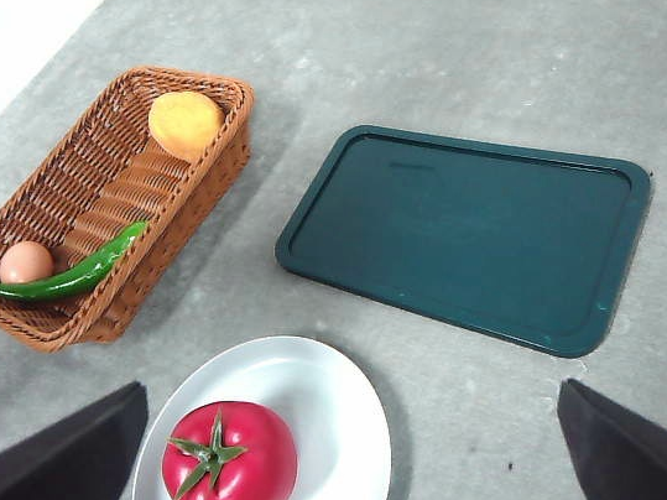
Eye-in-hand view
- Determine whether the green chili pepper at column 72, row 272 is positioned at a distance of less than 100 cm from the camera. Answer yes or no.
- Yes
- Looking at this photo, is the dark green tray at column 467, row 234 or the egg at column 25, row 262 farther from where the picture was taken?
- The egg
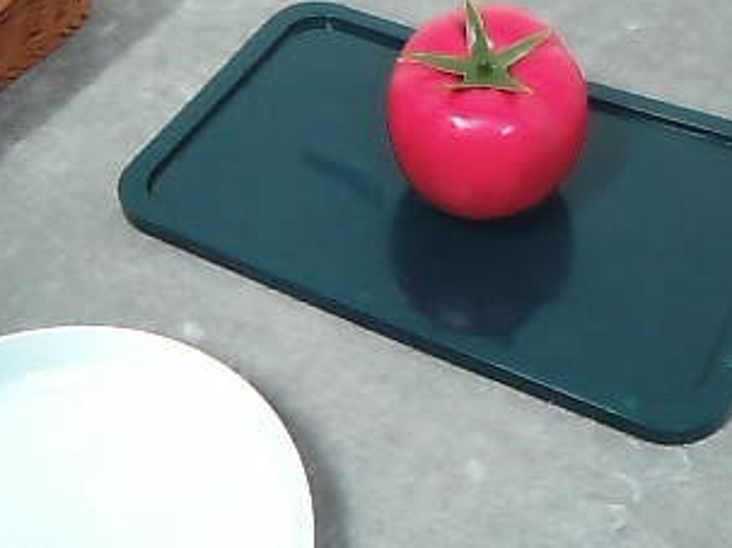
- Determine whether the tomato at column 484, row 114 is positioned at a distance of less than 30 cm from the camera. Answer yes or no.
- No
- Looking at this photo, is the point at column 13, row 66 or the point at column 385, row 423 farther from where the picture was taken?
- The point at column 13, row 66
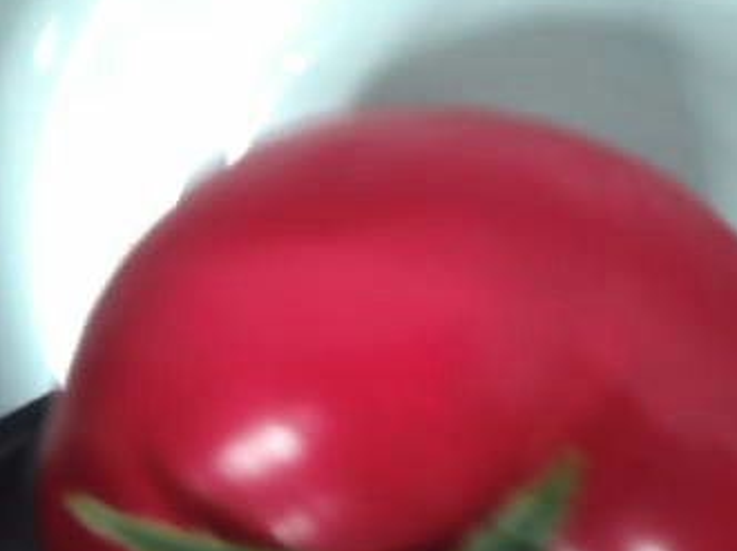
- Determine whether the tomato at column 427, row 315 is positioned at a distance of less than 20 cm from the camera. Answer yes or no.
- Yes
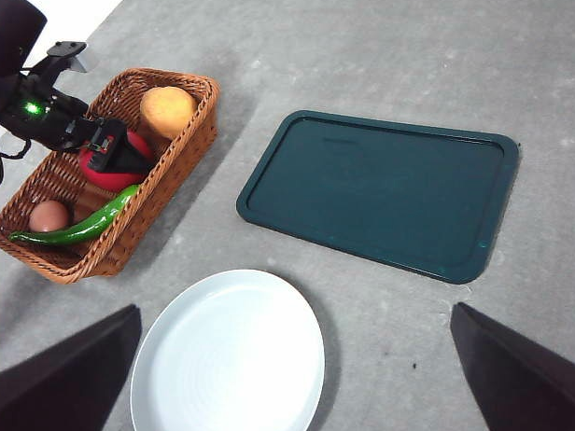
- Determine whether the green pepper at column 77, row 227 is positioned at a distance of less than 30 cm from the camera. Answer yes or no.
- No
